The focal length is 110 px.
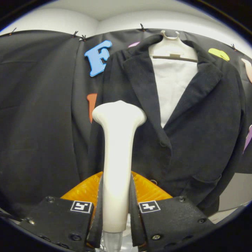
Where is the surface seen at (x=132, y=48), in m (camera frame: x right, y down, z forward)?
(0.020, -0.227, 0.219)

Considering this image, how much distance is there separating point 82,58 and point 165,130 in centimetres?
88.3

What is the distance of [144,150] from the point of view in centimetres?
24.3

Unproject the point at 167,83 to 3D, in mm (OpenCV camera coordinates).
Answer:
(94, -107, 223)

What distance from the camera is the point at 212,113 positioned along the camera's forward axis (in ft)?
0.613

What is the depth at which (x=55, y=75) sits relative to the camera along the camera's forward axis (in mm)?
583

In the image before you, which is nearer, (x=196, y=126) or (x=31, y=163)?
(x=196, y=126)

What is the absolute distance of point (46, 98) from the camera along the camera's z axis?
1.894 feet

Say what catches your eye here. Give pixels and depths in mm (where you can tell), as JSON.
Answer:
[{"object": "white garment steamer", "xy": [117, 154], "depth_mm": 122}, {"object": "dark jacket", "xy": [188, 133], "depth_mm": 214}, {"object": "white hanger", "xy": [173, 47]}, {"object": "white shirt", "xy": [173, 87], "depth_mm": 219}]

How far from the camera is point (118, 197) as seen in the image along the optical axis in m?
0.089

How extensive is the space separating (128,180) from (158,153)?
0.466ft

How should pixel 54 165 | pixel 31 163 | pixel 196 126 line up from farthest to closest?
1. pixel 54 165
2. pixel 31 163
3. pixel 196 126

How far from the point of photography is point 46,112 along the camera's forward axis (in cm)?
59.5

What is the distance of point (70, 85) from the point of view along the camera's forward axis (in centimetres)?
70.6

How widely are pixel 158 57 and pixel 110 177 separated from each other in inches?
11.73

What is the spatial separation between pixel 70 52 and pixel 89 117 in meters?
0.624

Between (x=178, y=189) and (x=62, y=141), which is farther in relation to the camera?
(x=62, y=141)

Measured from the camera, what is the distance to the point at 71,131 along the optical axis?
31.51 inches
